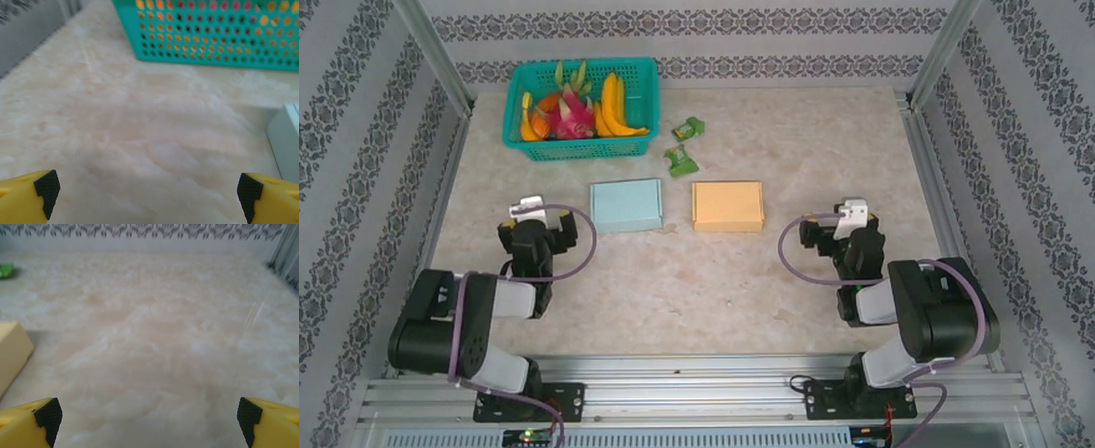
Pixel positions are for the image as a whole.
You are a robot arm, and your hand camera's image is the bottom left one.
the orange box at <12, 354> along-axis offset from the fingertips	86mm.
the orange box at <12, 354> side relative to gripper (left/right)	Left.
